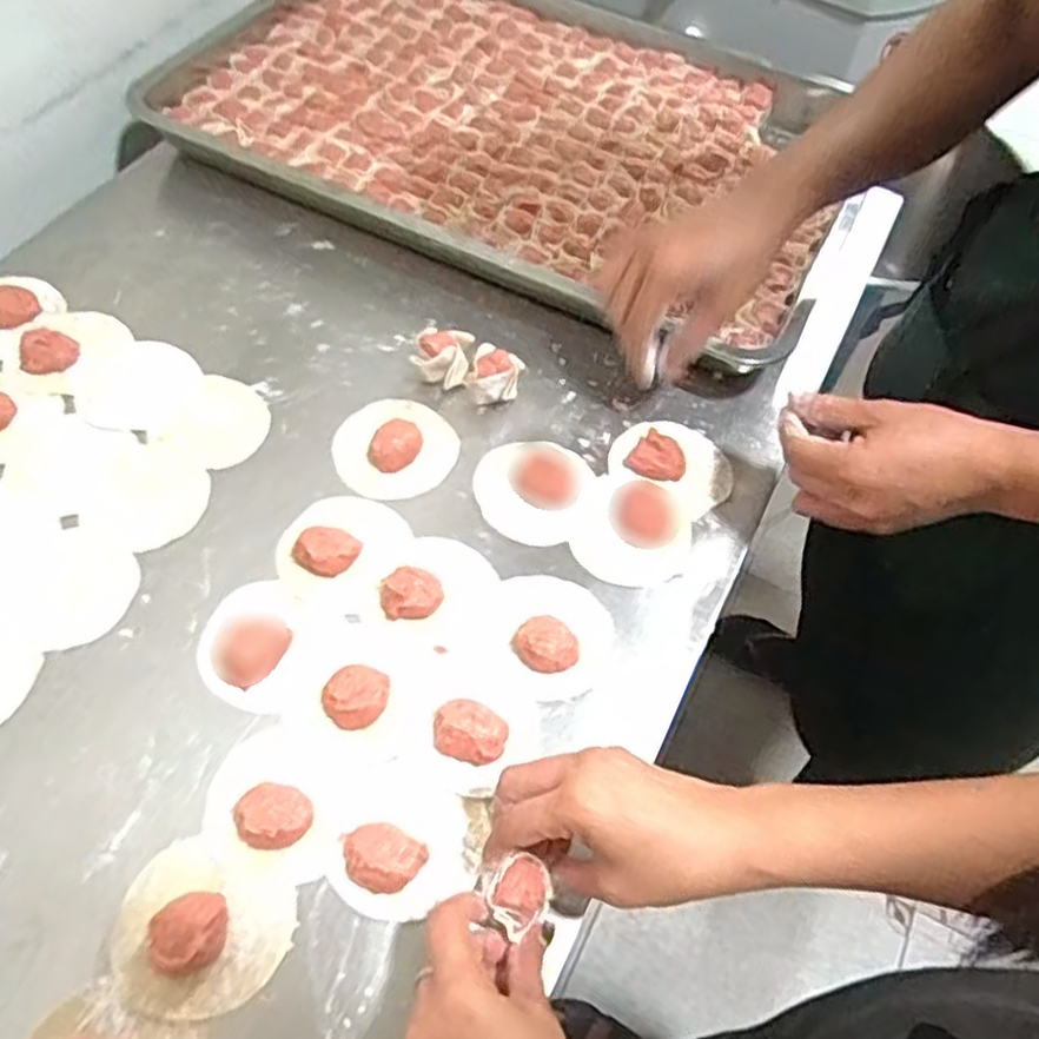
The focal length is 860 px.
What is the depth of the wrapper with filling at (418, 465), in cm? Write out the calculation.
Edges: (330, 449), (460, 449)
Physical size ≈ 9.0 cm
Apparent size = 460 - 330 = 130 px
Distance from the camera = focal length * physical size / apparent size = 860 * 9.0 / 130 = 59.5 cm
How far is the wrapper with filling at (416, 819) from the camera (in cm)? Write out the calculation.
Edges: (399, 763), (399, 923)
Physical size ≈ 8.3 cm
Apparent size = 923 - 763 = 160 px
Distance from the camera = focal length * physical size / apparent size = 860 * 8.3 / 160 = 44.6 cm
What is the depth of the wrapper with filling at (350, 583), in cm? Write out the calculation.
Edges: (384, 505), (305, 605)
Physical size ≈ 8.1 cm
Apparent size = sqrt((384 - 305)^2 + (605 - 505)^2) = 127 px
Distance from the camera = focal length * physical size / apparent size = 860 * 8.1 / 127 = 54.9 cm
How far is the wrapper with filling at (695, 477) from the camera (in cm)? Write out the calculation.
Edges: (619, 435), (729, 497)
Physical size ≈ 8.9 cm
Apparent size = sqrt((729 - 619)^2 + (497 - 435)^2) = 126 px
Distance from the camera = focal length * physical size / apparent size = 860 * 8.9 / 126 = 60.7 cm
